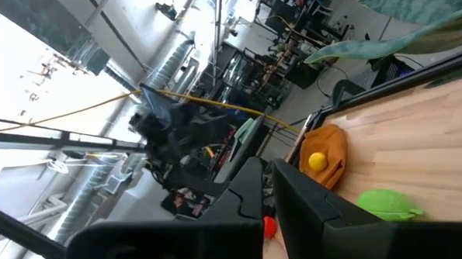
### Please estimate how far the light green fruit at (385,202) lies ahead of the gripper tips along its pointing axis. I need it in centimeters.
16.7 cm from the fingertips.

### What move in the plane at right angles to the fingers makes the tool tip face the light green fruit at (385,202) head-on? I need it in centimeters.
17.6 cm right and 14.5 cm down should do it.

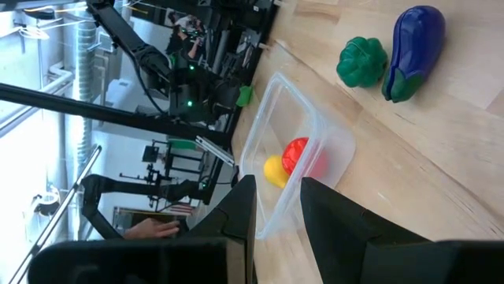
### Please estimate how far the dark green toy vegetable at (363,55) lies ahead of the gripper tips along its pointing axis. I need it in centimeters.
16.0 cm from the fingertips.

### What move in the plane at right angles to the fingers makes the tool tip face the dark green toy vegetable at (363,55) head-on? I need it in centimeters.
9.7 cm right and 5.0 cm up should do it.

